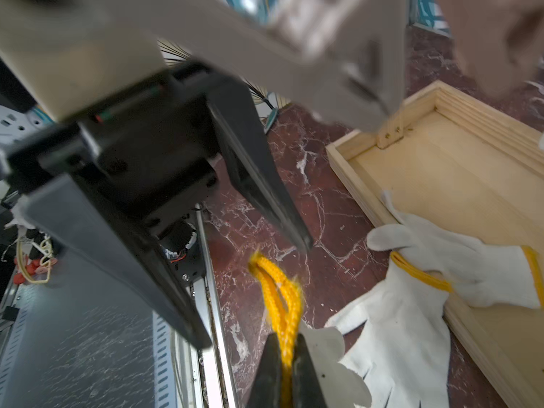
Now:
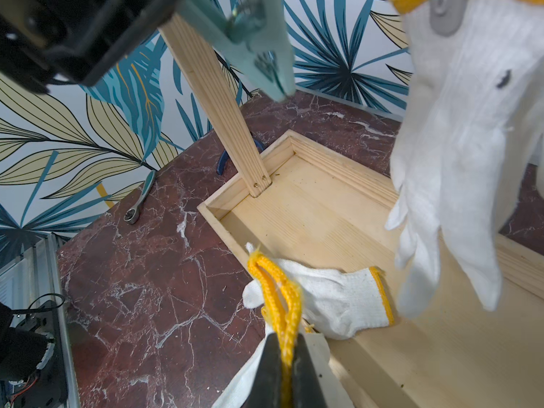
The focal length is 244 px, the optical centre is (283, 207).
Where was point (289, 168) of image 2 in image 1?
[426, 125]
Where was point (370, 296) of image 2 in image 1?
[518, 274]
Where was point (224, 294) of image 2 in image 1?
[342, 233]
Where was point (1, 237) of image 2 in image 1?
hidden
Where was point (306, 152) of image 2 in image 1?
[455, 109]
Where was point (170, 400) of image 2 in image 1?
hidden
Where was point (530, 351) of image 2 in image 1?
out of view
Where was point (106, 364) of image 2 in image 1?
[234, 260]
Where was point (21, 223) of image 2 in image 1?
hidden
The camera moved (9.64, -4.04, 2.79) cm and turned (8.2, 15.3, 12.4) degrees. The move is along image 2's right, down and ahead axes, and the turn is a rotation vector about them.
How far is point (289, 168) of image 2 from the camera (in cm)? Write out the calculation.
In image 1: (426, 125)
Lens distortion: small, but non-square pixels can throw off triangulation
Depth by eye ≈ 50.5 cm
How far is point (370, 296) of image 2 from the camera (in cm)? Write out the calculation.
In image 1: (518, 274)
Lens distortion: small, but non-square pixels can throw off triangulation
Depth by eye ≈ 31.7 cm
